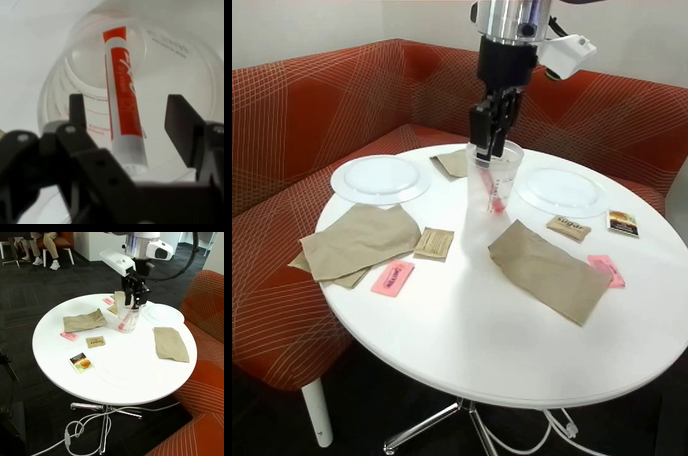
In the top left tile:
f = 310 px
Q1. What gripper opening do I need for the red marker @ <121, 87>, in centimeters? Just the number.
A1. 1.7

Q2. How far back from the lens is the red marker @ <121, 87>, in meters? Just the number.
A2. 0.191

